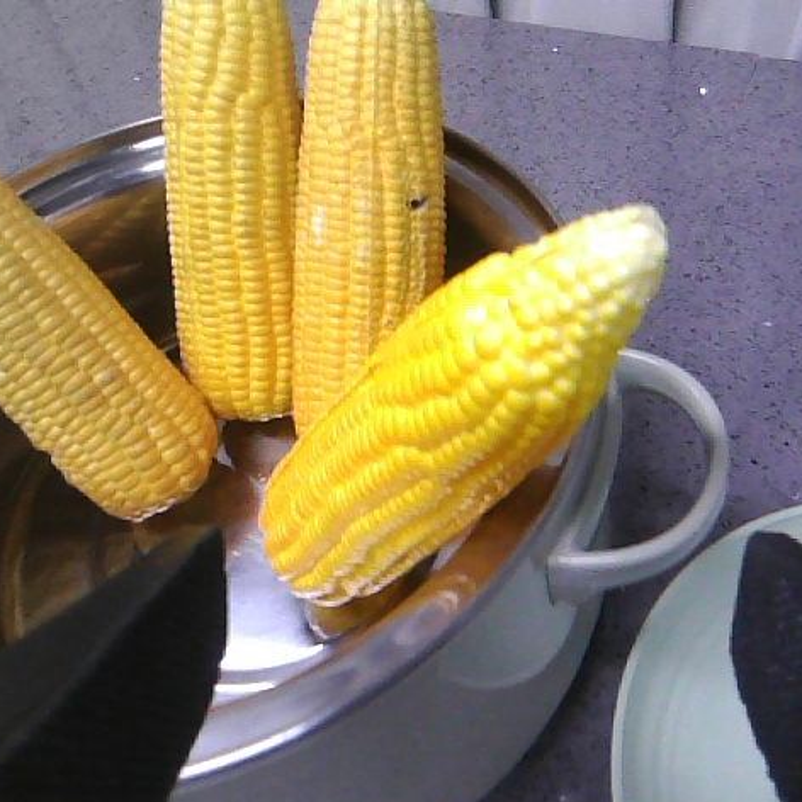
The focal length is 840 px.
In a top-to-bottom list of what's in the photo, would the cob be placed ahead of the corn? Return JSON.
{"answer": "yes"}

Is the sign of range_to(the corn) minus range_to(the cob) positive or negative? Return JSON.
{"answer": "negative"}

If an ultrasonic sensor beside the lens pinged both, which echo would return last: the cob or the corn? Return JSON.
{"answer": "the cob"}

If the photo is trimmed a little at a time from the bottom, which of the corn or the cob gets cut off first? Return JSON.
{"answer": "the corn"}

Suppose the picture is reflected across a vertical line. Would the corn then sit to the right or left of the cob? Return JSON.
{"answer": "left"}

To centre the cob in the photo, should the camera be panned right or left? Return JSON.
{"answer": "left"}

